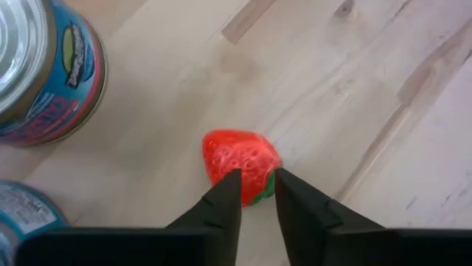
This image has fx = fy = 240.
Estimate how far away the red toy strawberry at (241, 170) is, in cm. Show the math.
Real size ≈ 3.9 cm
Endpoints: (241, 131), (241, 204)
Size in the image = 204 - 131 = 73 px
Depth = focal length · real size / size in the image = 240 · 3.9 / 73 = 12.8 cm
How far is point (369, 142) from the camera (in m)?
0.150
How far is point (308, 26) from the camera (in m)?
0.150
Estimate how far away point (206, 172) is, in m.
0.139
